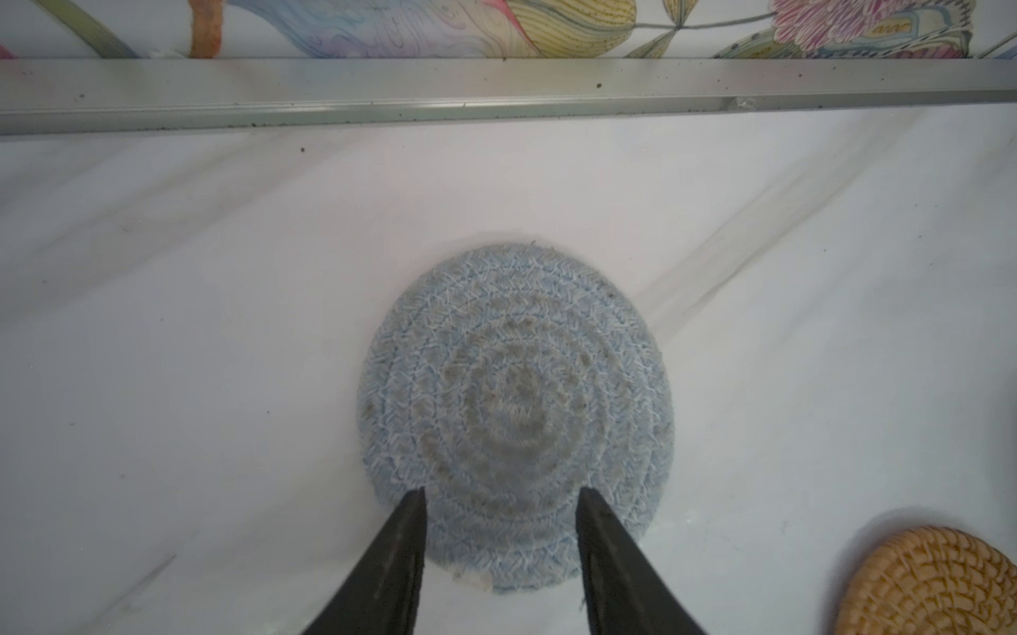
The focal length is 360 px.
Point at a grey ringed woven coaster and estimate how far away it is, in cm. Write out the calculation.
Location: (514, 400)
Edges: (377, 497), (650, 333)
Size in pixels = √((650 − 377)² + (497 − 333)²) = 318 px
Actual size ≈ 10.7 cm
Distance from the camera = focal length × actual size ÷ size in pixels = 360 × 10.7 ÷ 318 = 12.1 cm
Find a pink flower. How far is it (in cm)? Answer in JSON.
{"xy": [817, 23], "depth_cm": 18.5}
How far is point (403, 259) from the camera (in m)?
0.125
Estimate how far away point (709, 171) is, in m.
0.155
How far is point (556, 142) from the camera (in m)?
0.145
